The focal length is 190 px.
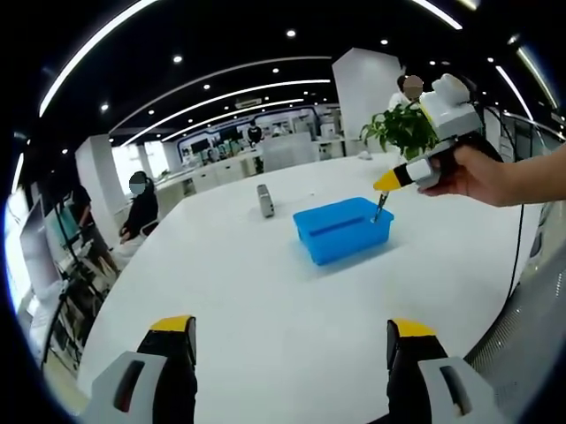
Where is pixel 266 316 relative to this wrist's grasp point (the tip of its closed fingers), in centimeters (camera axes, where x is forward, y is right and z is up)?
(12.7, -4.1, -6.4)

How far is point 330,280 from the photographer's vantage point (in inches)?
11.13

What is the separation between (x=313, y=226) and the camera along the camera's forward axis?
40.3 cm

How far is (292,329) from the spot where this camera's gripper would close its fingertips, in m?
0.124

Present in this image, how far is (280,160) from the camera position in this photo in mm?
1615

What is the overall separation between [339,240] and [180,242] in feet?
1.532

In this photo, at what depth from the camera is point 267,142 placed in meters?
1.561

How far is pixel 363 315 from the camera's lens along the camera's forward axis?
0.702 feet

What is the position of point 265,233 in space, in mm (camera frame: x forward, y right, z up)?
(449, -66, -9)

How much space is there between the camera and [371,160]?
0.970 meters

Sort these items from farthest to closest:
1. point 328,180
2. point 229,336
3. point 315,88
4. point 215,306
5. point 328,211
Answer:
1. point 315,88
2. point 328,180
3. point 328,211
4. point 215,306
5. point 229,336

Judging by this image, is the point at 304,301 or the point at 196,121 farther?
the point at 196,121

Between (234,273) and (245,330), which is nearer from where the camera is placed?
(245,330)

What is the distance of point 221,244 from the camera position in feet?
1.460

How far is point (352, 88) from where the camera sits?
2711 mm

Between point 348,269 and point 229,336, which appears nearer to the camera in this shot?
point 229,336

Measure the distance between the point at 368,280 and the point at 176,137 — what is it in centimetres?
603.5

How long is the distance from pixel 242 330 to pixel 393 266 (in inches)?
9.97

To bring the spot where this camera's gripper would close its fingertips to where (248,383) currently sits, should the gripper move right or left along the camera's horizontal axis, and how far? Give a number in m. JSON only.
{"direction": "left", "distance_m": 0.054}

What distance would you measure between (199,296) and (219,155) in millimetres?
5128

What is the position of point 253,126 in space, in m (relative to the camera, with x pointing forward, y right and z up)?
(4.531, -1.099, 2.864)

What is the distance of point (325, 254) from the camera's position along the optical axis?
0.996ft

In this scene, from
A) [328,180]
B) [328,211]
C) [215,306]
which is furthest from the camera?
[328,180]

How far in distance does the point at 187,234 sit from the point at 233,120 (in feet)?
16.767

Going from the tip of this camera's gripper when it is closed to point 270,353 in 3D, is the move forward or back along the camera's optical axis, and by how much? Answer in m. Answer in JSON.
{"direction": "forward", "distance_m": 0.075}

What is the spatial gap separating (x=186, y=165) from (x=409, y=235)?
202.40 inches

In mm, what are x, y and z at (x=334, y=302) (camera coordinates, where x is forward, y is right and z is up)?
(244, 58, -101)
